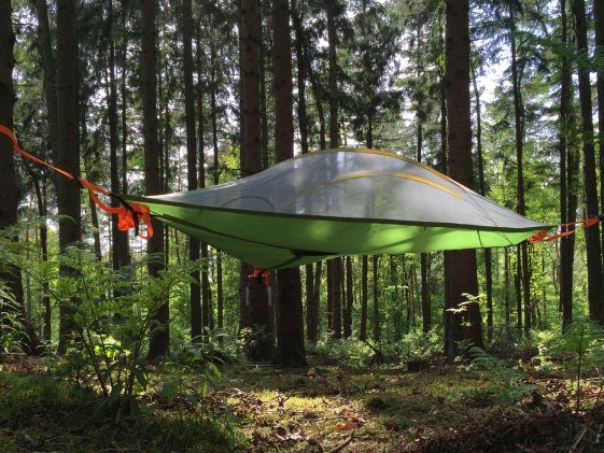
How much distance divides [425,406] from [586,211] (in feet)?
22.0

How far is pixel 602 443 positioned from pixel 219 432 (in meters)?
1.69

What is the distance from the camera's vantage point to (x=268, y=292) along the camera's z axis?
21.8 feet

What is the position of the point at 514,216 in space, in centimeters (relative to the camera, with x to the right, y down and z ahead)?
(143, -7, 328)

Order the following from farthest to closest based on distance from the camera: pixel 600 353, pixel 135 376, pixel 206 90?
pixel 206 90
pixel 135 376
pixel 600 353

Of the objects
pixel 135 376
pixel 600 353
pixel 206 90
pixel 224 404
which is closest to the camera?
pixel 600 353

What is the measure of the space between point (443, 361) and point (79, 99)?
10.0 m

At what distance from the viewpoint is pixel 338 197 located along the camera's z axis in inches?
123

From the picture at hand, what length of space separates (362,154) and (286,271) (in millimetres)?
2559

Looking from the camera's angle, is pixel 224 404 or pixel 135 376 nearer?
pixel 135 376

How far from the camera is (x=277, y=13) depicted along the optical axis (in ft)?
20.9

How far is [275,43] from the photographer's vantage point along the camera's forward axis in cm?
632

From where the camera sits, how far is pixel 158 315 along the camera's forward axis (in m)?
7.30

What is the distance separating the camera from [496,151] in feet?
50.0

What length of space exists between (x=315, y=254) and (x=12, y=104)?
2.44 m

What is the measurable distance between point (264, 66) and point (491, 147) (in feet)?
29.7

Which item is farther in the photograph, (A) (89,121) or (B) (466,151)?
(A) (89,121)

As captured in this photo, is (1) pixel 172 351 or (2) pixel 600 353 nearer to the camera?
(2) pixel 600 353

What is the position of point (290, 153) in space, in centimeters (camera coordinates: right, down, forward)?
(-14, -90, 611)

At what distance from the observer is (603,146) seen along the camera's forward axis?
22.2 ft

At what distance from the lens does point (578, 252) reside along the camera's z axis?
24219 mm

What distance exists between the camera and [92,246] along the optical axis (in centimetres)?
290

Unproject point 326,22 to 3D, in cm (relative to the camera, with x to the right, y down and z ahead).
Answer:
(60, -491, 1191)
